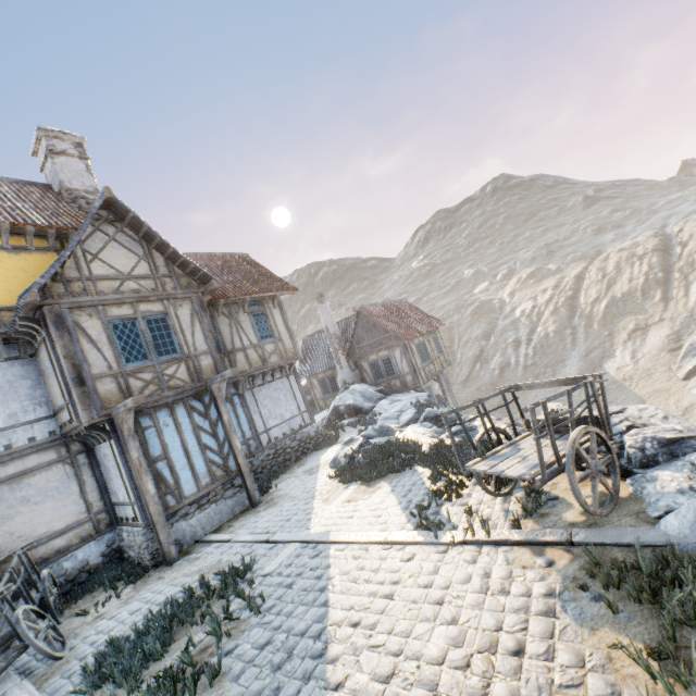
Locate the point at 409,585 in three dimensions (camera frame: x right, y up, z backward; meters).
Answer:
(0.85, -3.29, -4.82)

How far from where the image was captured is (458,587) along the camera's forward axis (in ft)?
14.6

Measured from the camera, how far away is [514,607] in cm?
388

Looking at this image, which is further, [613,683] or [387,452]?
[387,452]

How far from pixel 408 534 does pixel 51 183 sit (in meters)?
16.7

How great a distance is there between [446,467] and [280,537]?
13.2 ft

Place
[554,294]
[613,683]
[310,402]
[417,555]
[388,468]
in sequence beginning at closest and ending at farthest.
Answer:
[613,683] < [417,555] < [388,468] < [310,402] < [554,294]

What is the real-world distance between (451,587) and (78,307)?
33.5ft

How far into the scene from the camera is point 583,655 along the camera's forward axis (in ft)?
10.3

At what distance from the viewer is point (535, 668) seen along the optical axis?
10.4ft

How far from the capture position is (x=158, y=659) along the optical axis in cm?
522

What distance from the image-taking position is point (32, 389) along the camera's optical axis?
9570mm

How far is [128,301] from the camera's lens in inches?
387

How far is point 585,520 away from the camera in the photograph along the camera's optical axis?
15.8ft

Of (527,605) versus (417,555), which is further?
(417,555)

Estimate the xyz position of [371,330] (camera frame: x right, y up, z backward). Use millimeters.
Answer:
(1488, 1142, -22141)

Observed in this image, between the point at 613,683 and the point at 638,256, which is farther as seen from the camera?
the point at 638,256

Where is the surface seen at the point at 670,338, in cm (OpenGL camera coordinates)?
(2916, 84, -3147)

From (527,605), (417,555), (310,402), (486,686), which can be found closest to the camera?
(486,686)

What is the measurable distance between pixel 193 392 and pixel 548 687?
10.1m

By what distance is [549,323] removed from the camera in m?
44.0

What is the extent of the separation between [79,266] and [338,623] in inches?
401

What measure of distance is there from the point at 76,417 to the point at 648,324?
1777 inches
